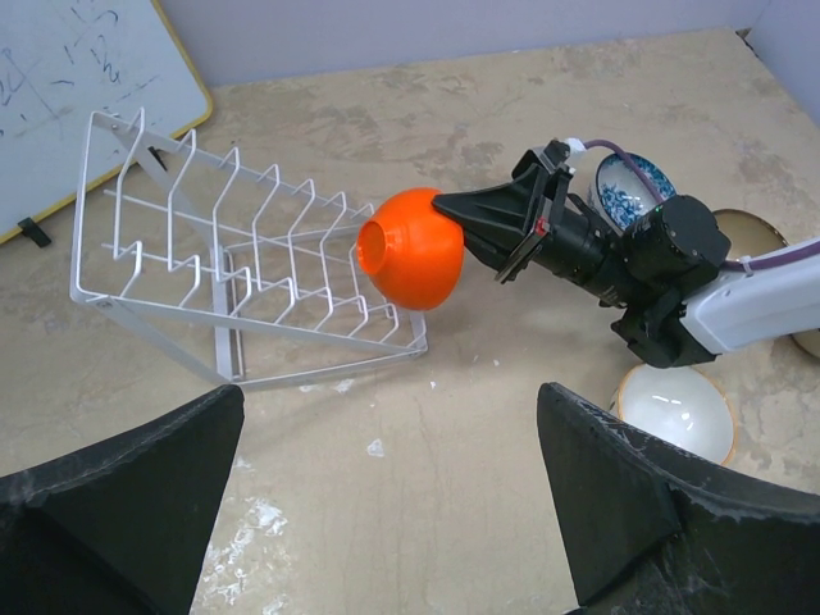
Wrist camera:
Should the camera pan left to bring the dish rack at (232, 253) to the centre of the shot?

Yes

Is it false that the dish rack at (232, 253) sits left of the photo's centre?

No

